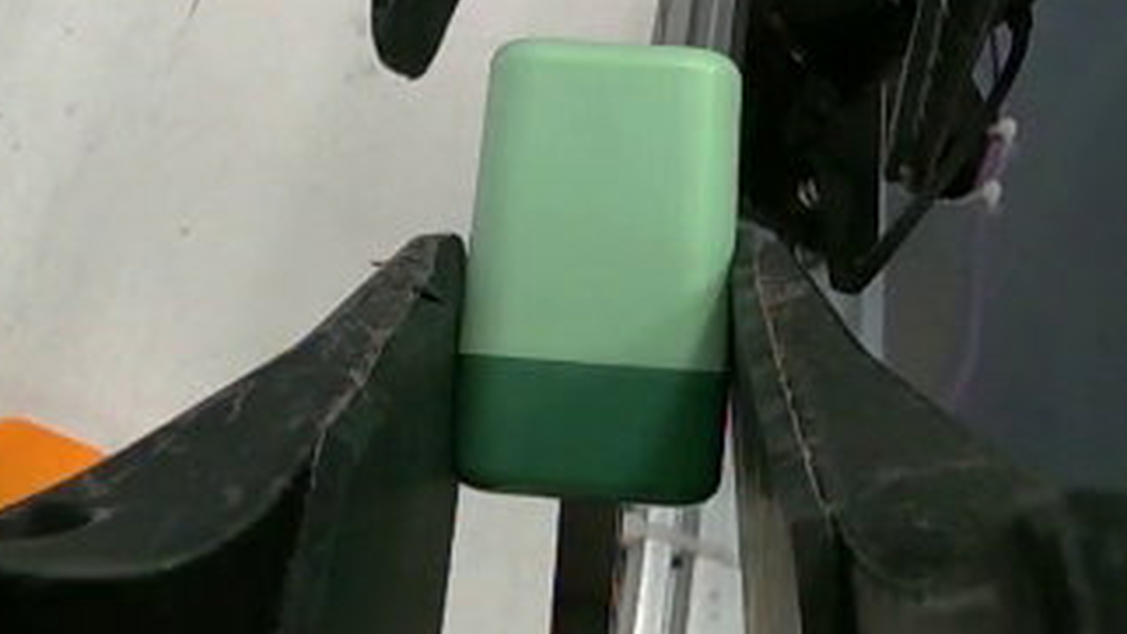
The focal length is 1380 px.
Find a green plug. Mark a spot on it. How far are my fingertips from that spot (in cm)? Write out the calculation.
Where the fingertips would meet: at (599, 270), depth ≈ 14.9 cm
Green plug: at (593, 338), depth ≈ 13.1 cm
Ahead = object depth − fingertip depth = 13.1 − 14.9 = -1.8 cm
Right of the fingertips ≈ 0.0 cm
Down from the fingertips ≈ 0.4 cm
Total distance = √(ahead² + right² + down²) = √((-1.8)² + 0.0² + 0.4²) = 1.8 cm
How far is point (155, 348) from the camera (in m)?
0.36
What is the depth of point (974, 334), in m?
0.55
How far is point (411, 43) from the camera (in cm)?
16.6
